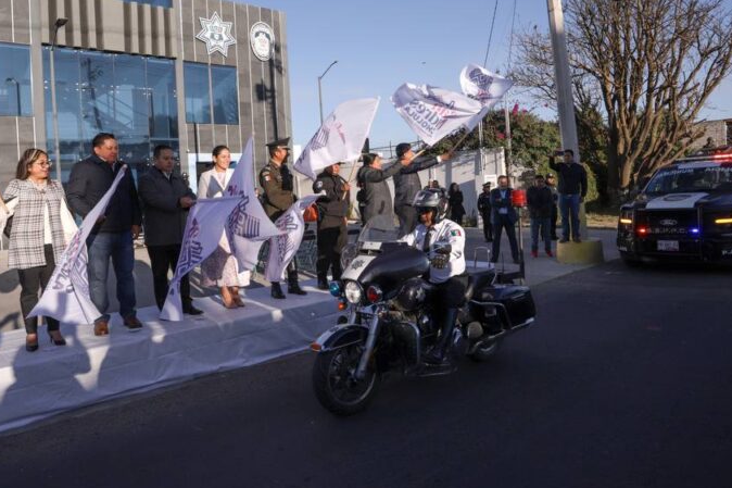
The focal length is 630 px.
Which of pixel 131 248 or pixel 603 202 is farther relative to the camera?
pixel 603 202

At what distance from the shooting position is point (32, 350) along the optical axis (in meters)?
5.40

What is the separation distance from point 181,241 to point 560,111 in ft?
29.0

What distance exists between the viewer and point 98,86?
22110 mm

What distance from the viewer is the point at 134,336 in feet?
19.0

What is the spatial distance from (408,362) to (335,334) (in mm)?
712

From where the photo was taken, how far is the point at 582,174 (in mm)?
12590

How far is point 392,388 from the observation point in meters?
5.41

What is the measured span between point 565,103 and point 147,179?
9.05 m

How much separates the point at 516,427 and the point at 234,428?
197 centimetres

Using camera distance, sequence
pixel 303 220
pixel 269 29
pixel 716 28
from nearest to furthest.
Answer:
pixel 303 220 < pixel 716 28 < pixel 269 29

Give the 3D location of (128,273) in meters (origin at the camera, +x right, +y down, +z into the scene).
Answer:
(-2.36, 0.29, 6.21)

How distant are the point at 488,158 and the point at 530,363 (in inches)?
766

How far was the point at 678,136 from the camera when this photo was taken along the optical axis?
2498 centimetres

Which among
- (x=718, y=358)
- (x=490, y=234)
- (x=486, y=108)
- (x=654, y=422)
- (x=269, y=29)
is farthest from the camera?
(x=269, y=29)

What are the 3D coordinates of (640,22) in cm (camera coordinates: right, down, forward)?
(997, -809, 2284)

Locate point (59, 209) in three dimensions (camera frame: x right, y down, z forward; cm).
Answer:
(-294, -33, 590)

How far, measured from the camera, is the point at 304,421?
4656 mm

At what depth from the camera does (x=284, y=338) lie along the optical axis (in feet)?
22.3

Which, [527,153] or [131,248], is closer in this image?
[131,248]

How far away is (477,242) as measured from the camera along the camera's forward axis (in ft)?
55.1

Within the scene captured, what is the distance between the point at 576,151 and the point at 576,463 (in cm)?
1011

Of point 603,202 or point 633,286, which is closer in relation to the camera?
point 633,286
